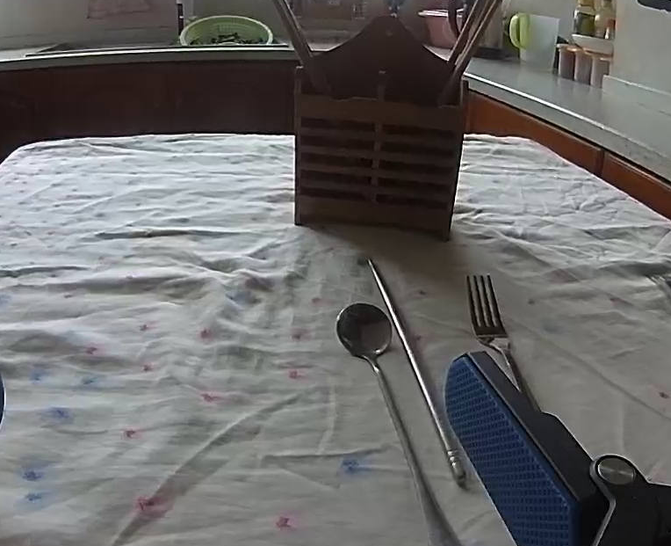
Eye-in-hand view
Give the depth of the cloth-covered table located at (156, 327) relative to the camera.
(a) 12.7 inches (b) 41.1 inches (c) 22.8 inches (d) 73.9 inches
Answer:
(a) 12.7 inches
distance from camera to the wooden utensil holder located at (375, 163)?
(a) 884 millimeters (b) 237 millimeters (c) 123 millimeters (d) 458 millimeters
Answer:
(d) 458 millimeters
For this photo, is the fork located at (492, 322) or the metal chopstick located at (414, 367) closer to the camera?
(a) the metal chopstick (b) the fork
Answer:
(a) the metal chopstick
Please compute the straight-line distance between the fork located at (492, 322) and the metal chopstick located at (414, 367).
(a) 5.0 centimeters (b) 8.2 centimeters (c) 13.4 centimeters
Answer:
(b) 8.2 centimeters
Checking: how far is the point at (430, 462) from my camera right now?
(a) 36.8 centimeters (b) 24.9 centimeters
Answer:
(b) 24.9 centimeters
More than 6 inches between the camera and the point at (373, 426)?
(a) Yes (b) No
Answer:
(a) Yes
